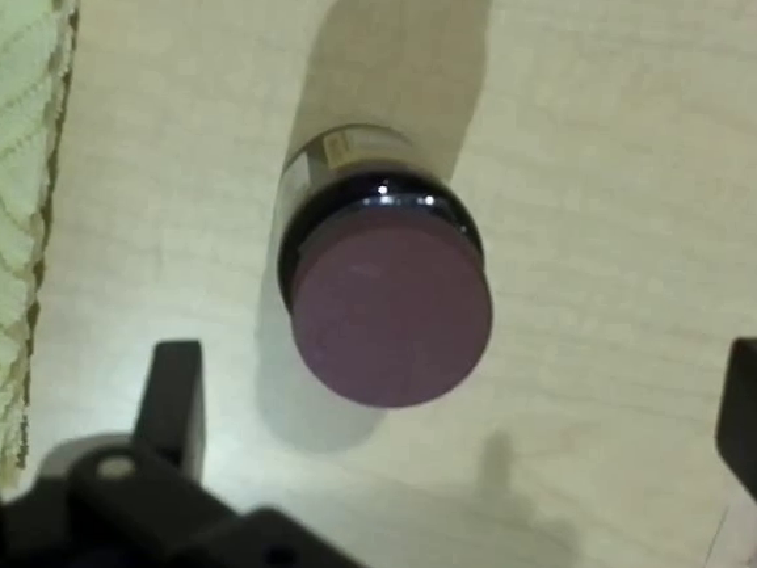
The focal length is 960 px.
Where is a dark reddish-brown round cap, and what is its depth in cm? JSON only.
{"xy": [390, 304], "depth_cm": 18.5}
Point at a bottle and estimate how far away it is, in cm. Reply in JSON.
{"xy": [378, 239], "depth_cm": 18.2}
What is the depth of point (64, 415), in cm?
29.6
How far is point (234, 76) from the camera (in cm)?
26.5
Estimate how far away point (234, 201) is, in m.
0.276
